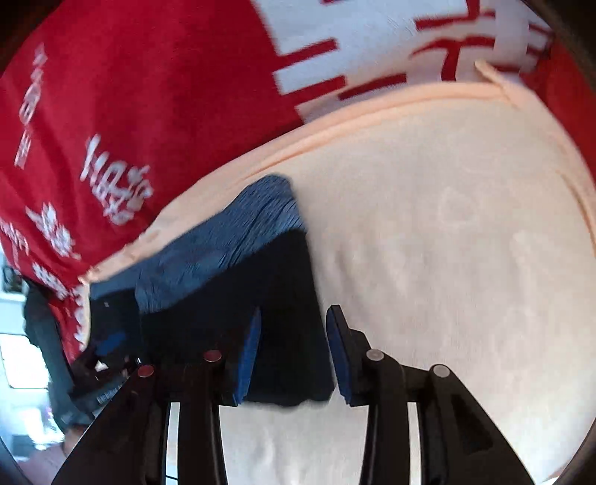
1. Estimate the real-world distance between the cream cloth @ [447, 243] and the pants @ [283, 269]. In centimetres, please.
roughly 14.6 cm
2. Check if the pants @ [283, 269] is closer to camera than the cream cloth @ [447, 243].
no
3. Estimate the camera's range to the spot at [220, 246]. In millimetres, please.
247 mm, roughly.
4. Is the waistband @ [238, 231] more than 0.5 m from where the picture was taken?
no
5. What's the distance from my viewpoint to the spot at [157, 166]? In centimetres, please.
The depth is 24.5 cm.
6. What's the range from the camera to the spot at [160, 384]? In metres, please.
The camera is 0.066 m from the spot at [160, 384].
